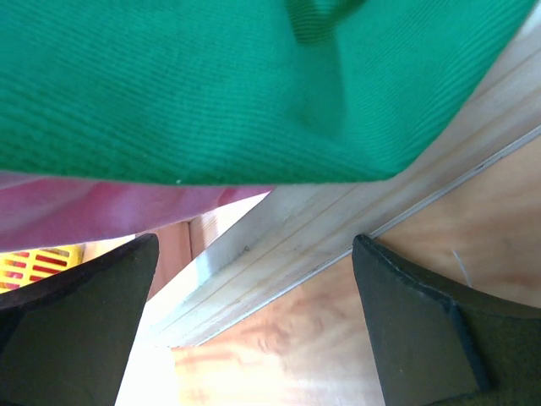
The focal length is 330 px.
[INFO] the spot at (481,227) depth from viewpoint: 12.0 centimeters
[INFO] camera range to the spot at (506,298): 10.8 centimeters
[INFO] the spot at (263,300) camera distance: 18.3 centimeters
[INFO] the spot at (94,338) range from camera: 9.5 centimeters
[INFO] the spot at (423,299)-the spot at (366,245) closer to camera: the spot at (423,299)
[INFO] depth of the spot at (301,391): 15.6 centimeters
